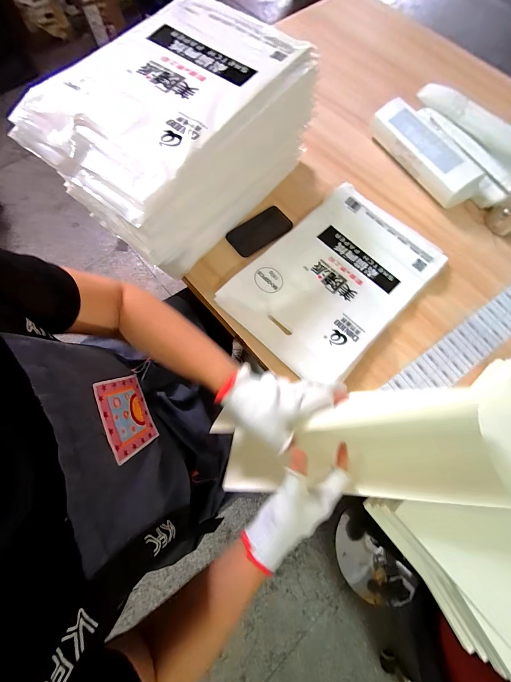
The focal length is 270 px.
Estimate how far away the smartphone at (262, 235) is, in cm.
63.2
